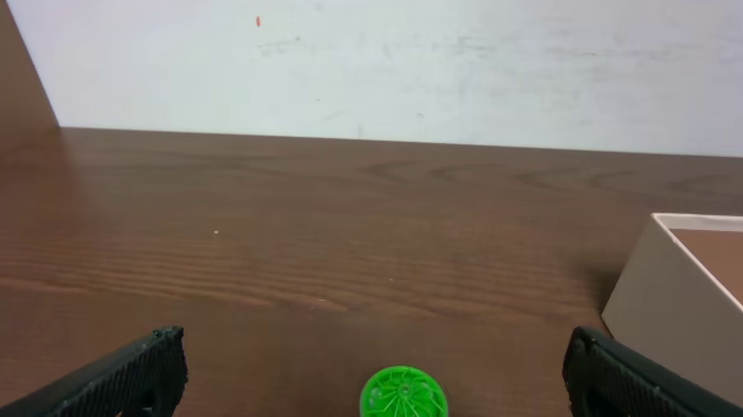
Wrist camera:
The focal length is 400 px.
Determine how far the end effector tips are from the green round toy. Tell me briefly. 0.156 m.
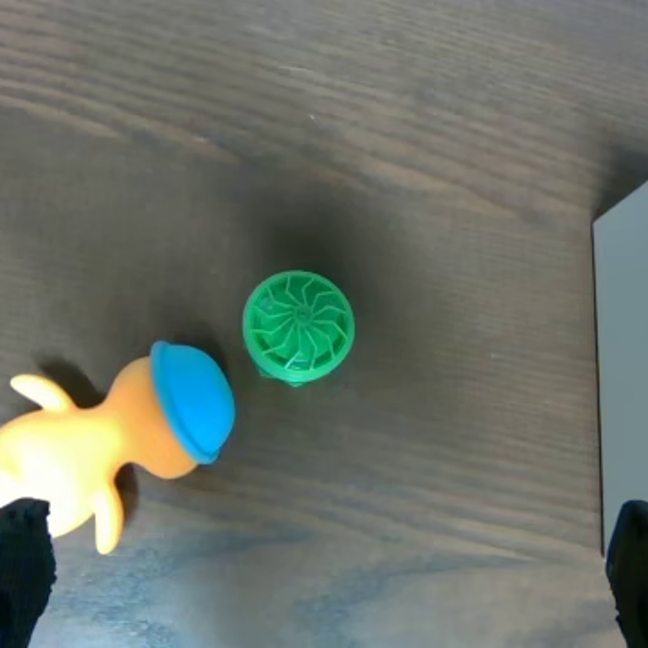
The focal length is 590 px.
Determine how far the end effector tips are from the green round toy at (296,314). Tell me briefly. 0.175 m.
